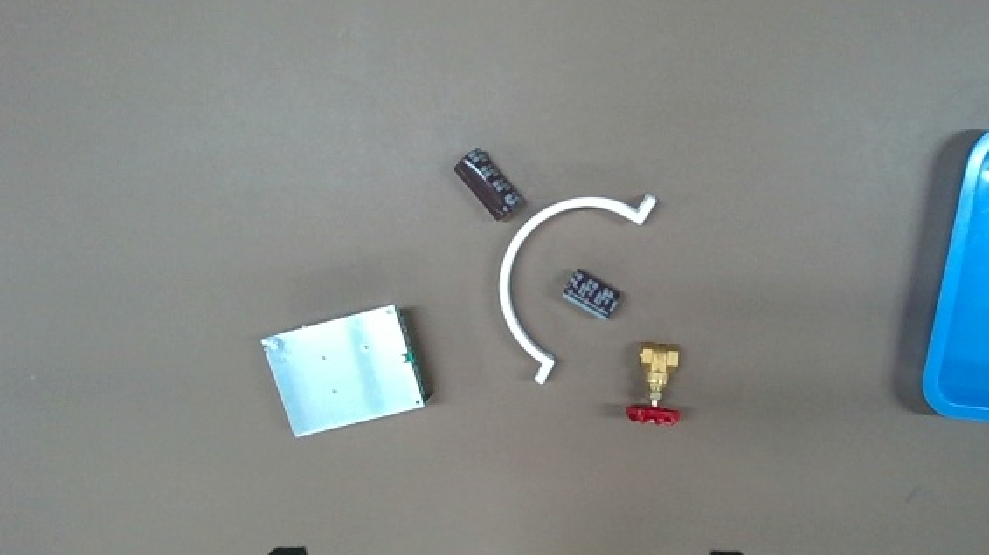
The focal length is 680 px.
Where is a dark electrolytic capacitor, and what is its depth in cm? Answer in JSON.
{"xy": [481, 175], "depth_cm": 59.4}
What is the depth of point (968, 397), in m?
0.631
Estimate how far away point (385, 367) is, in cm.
62.2
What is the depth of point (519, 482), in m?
0.678
